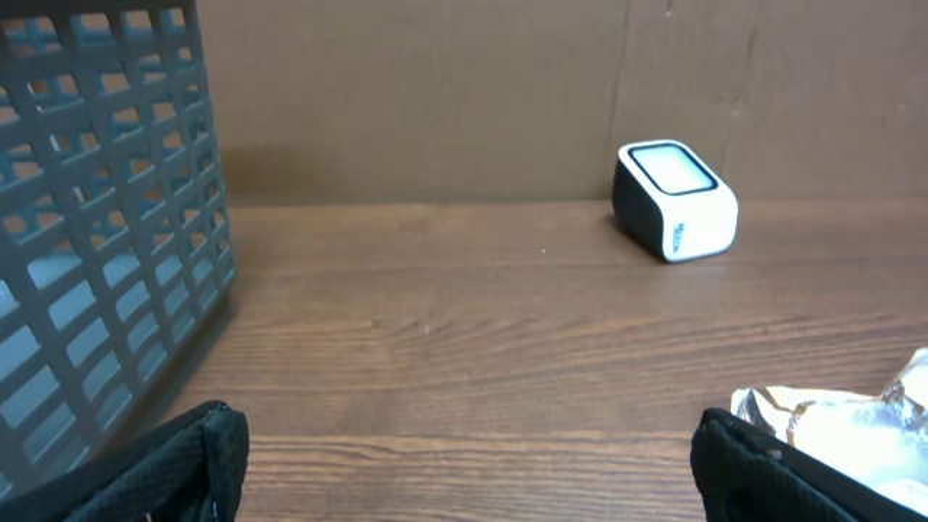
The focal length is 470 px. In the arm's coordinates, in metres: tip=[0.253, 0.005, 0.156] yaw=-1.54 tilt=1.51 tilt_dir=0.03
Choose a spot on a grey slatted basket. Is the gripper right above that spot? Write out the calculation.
Grey slatted basket: at (118, 267)
Where the gripper would land: below the picture
Offset right in the picture: about -0.191 m
Offset up in the picture: about 0.157 m
Picture right, in the arm's axes = (cos(yaw), sin(yaw)) = (cos(-1.54), sin(-1.54)) = (0.031, -1.000)
Picture up, in the arm's axes = (-sin(yaw), cos(yaw)) = (1.000, 0.031)
Move = offset right * picture right + offset up * picture up = -0.191 * (0.031, -1.000) + 0.157 * (1.000, 0.031) = (0.151, 0.196) m
Goal = tip + move = (0.253, 0.005) + (0.151, 0.196) = (0.404, 0.201) m
Length of the move = sqrt(0.151^2 + 0.196^2) = 0.247 m
Lined up (within 0.02 m)? 0.247 >= 0.02, so no
